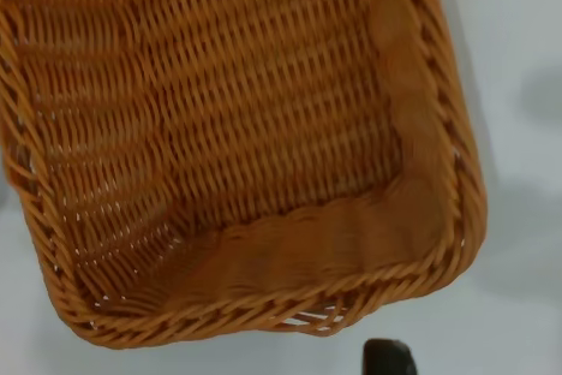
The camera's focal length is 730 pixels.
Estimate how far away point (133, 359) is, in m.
0.422
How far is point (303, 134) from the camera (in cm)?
37.9
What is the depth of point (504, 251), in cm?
36.5
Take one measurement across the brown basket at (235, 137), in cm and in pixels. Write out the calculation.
Real span ≈ 20.3 cm
Edges: (3, 146), (449, 46)
Span in pixels = √((449 − 3)² + (146 − 46)²) = 457 px
